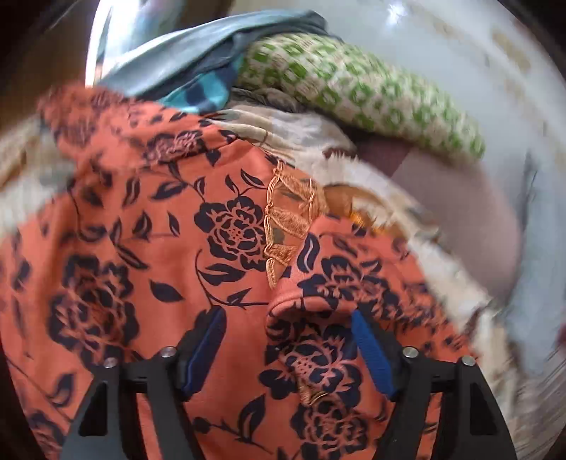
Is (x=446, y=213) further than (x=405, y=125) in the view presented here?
Yes

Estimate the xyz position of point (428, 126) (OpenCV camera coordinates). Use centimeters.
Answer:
(24.0, -20.8, 26.6)

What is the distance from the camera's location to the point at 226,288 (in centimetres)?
13.5

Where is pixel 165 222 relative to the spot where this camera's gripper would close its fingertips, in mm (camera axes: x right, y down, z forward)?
(-88, -56, 7)

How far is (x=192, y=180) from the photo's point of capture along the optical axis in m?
0.168

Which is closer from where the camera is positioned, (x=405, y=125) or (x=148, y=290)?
(x=148, y=290)

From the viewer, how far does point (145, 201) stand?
0.447 ft

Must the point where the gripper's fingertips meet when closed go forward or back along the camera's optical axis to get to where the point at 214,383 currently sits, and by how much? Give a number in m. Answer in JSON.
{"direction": "back", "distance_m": 0.031}

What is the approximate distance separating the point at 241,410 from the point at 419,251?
0.998 ft

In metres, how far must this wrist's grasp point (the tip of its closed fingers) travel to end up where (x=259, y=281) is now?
0.031

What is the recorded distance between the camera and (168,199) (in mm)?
148

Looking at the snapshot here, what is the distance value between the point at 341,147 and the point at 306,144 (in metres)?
0.079

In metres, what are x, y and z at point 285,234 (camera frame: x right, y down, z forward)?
(-0.001, -0.012, 0.177)

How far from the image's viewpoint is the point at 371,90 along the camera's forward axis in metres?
0.266

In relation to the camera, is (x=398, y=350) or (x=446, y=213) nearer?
(x=398, y=350)

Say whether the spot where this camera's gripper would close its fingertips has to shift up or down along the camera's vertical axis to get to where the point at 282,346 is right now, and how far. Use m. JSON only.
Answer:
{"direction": "down", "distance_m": 0.025}

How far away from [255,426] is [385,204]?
13.26 inches

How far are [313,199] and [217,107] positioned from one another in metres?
0.224

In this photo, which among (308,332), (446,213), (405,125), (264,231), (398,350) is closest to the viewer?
(398,350)

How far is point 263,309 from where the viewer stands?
5.40 inches

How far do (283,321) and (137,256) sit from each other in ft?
0.331

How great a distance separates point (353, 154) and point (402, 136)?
0.361 ft

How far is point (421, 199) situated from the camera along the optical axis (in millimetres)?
365

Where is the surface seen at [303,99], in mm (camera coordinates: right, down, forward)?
(29, -271, 325)

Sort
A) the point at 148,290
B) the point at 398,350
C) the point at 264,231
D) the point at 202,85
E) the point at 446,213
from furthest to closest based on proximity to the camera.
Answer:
the point at 446,213 > the point at 202,85 > the point at 264,231 > the point at 148,290 > the point at 398,350

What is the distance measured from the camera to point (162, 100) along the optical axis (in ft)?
0.755

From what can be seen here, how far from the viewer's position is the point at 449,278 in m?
0.276
